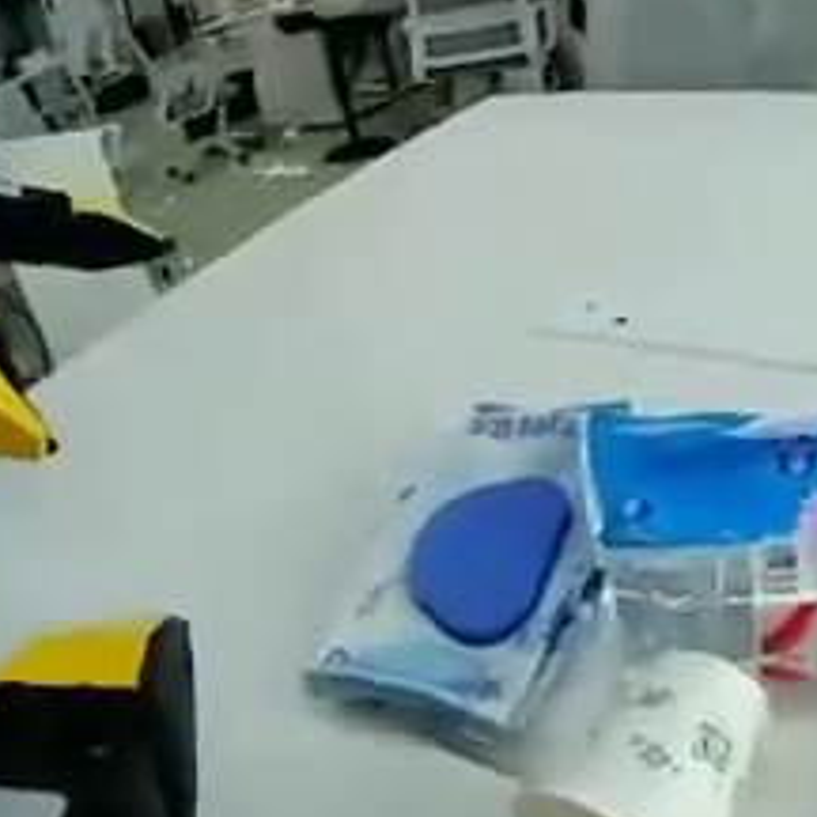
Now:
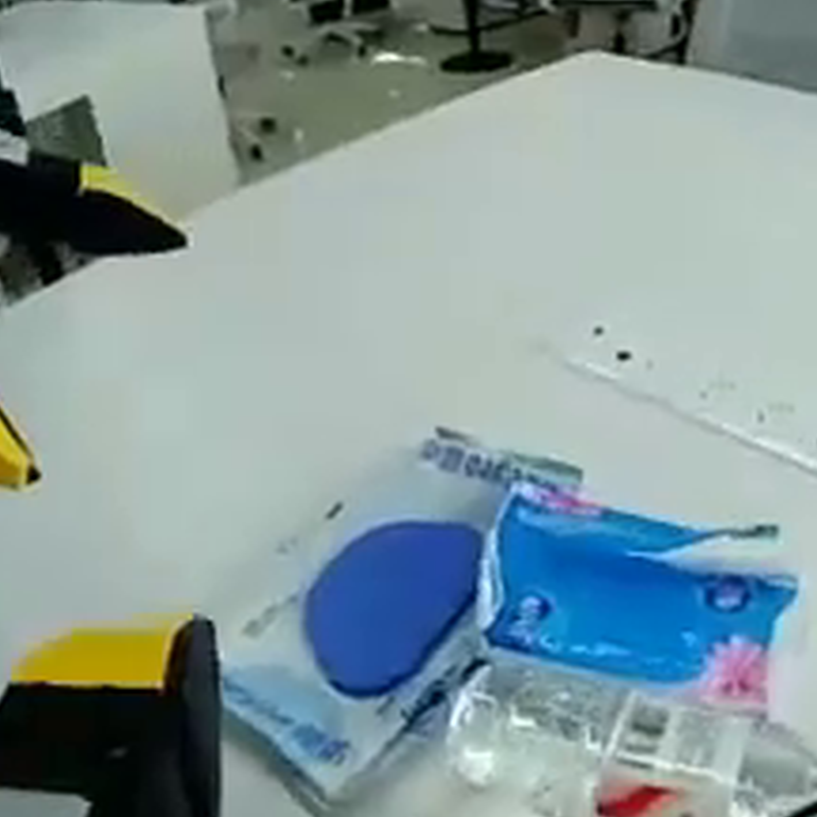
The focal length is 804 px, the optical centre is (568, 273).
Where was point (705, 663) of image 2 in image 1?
[797, 519]
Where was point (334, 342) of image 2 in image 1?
[344, 369]
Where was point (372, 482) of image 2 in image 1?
[432, 462]
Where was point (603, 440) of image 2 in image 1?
[631, 382]
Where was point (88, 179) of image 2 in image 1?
moved
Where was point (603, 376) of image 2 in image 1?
[608, 337]
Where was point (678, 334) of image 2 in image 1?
[661, 294]
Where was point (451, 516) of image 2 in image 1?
[519, 473]
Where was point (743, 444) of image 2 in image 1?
[752, 364]
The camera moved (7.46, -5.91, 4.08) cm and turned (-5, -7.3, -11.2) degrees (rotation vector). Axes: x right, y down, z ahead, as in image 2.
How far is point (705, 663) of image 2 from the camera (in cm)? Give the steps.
Same point in image 1: (797, 519)
Lens distortion: too large to triangulate
Depth by eye ≈ 31.1 cm
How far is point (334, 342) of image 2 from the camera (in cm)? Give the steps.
Same point in image 1: (344, 369)
Lens distortion: small
With the camera's turn undone = (344, 369) rotated by (5, 7.3, 11.2) degrees = (444, 263)
Disparity in x = 444 - 334 = 110 px
Pixels from centre = 444 - 568 = -124 px
Depth = (focal length * move right - pixels from centre * move ahead) / disparity = (804 * 7.46 - (-124) * 4.08) / 110 = (5997.84 - (-505.92)) / 110 = 6503.76 / 110 = 59.1 cm
